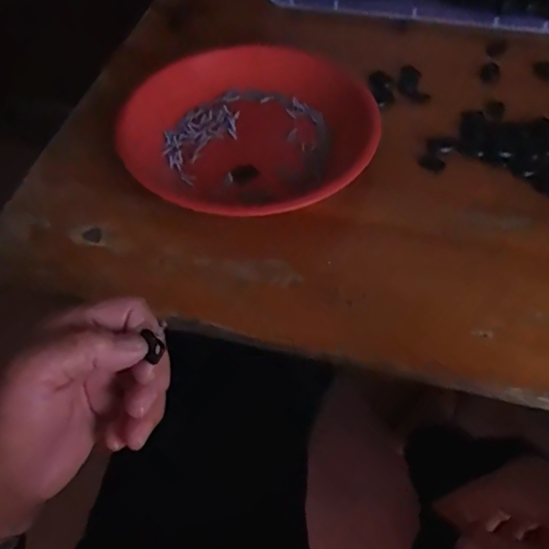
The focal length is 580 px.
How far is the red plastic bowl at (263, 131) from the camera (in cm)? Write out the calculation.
Endpoints: (114, 134), (380, 133)
Real size ≈ 20.7 cm
Size in pixels = √((380 - 114)² + (134 - 133)²) = 266 px
Distance from the camera = focal length × real size / size in pixels = 580 × 20.7 / 266 = 45.1 cm
